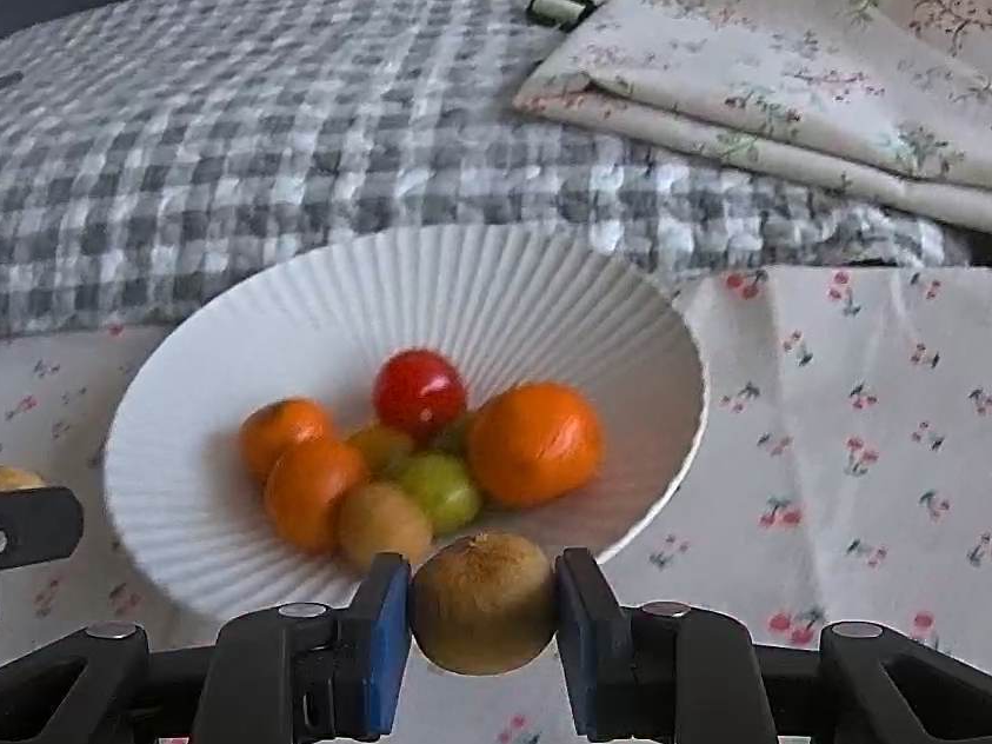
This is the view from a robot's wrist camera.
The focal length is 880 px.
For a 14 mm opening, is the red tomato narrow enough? No.
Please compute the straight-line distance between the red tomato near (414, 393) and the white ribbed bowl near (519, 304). 71 mm.
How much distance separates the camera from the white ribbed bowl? 359 mm.
